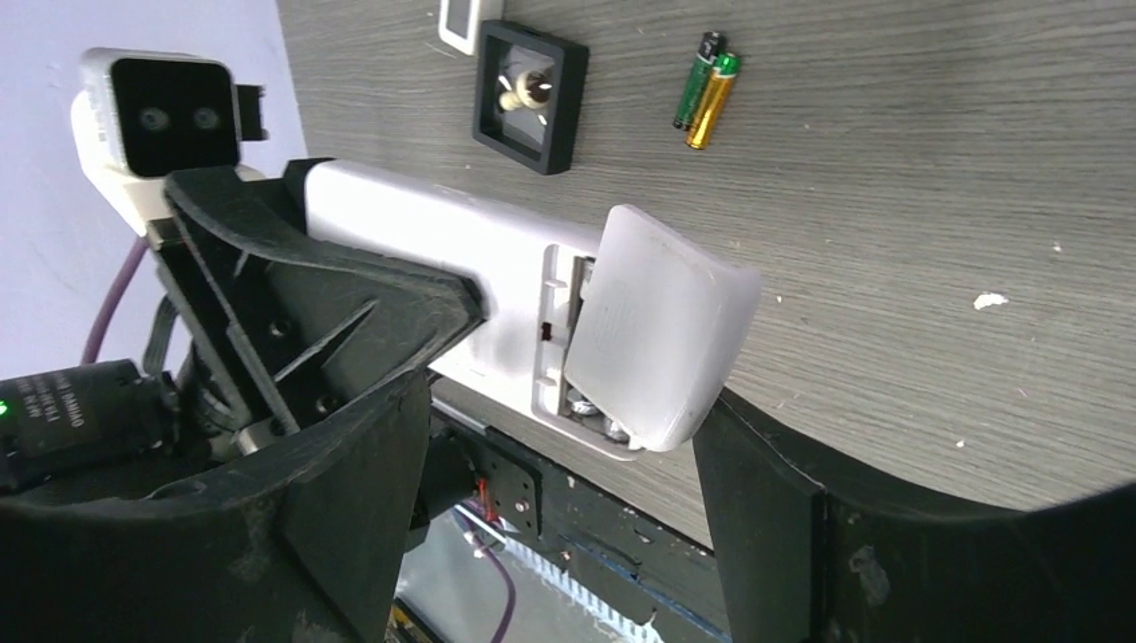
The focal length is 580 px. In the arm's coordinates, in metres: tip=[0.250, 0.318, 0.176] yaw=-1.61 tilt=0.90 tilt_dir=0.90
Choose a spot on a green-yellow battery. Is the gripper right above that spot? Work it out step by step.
Green-yellow battery: at (728, 66)
Going straight down, the gripper lands at: (559, 388)
Gap right in the picture ≈ -0.051 m (measured in the arm's xy plane; from this camera angle, the point appears right of the landing spot)
Gap up in the picture ≈ 0.080 m
Picture right, in the arm's axes = (cos(yaw), sin(yaw)) = (cos(-1.61), sin(-1.61)) = (-0.039, -0.999)
Picture up, in the arm's axes = (-sin(yaw), cos(yaw)) = (0.999, -0.039)
Move = gap right * picture right + gap up * picture up = -0.051 * (-0.039, -0.999) + 0.080 * (0.999, -0.039) = (0.082, 0.048) m
New position = tip + move = (0.250, 0.318) + (0.082, 0.048) = (0.332, 0.366) m
Distance to move = sqrt(0.082^2 + 0.048^2) = 0.095 m
Lined up (within 0.02 m)? 0.095 >= 0.02, so no
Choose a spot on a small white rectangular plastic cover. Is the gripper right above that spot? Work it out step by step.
Small white rectangular plastic cover: at (669, 308)
Going straight down, the gripper lands at: (559, 388)
Gap right in the picture ≈ 0.030 m
Gap up in the picture ≈ 0.030 m
Picture right, in the arm's axes = (cos(yaw), sin(yaw)) = (cos(-1.61), sin(-1.61)) = (-0.039, -0.999)
Picture up, in the arm's axes = (-sin(yaw), cos(yaw)) = (0.999, -0.039)
Move = gap right * picture right + gap up * picture up = 0.030 * (-0.039, -0.999) + 0.030 * (0.999, -0.039) = (0.029, -0.031) m
New position = tip + move = (0.250, 0.318) + (0.029, -0.031) = (0.279, 0.287) m
Distance to move = sqrt(0.029^2 + (-0.031)^2) = 0.042 m
Lined up (within 0.02 m)? 0.042 >= 0.02, so no
